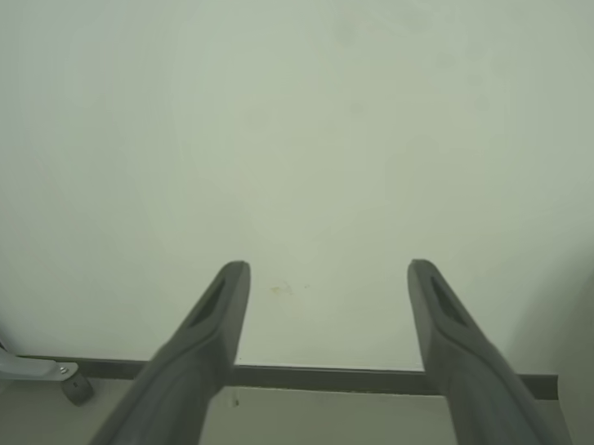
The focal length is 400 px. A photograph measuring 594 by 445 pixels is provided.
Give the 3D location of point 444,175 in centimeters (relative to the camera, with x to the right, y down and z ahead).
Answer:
(16.6, -5.4, 44.8)

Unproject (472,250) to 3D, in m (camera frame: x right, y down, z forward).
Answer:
(0.215, 0.033, 0.474)

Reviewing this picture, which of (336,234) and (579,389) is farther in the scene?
(336,234)

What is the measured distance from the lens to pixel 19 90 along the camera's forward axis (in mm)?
583

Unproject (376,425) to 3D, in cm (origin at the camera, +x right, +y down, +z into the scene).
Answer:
(11.8, 30.4, 57.2)

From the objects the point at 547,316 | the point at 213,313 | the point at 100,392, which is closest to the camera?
the point at 213,313

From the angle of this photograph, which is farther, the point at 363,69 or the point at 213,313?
the point at 363,69

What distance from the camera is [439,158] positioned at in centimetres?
44.2

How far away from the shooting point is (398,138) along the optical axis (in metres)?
0.448

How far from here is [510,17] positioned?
0.366m

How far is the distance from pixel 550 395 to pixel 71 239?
2.508 ft

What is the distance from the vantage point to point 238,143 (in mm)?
515

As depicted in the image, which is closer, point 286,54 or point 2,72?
point 286,54

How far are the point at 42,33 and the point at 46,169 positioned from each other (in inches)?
7.33

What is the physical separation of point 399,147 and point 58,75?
1.417 ft

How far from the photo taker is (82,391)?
764 mm

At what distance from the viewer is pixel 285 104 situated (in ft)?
1.559

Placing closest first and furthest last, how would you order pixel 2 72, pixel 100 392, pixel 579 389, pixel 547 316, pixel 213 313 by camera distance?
pixel 213 313 < pixel 579 389 < pixel 547 316 < pixel 2 72 < pixel 100 392

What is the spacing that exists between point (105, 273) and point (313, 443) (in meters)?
0.427

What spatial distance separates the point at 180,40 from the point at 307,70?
0.148 meters

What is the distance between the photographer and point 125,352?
2.545 feet

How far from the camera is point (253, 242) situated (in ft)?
1.883

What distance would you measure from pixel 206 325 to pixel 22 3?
0.595 meters
